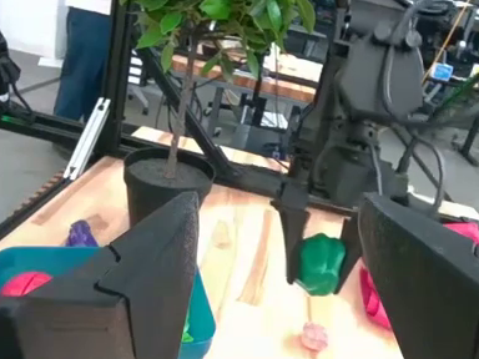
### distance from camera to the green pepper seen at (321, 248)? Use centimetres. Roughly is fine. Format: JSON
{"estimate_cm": 36}

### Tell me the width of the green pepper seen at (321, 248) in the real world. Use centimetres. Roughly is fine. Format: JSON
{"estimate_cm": 4}

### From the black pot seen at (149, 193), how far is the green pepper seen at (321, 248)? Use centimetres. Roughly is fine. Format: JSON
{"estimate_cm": 23}

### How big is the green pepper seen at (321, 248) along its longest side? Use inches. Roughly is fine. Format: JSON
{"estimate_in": 2}

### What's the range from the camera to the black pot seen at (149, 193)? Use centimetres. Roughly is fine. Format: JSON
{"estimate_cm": 49}

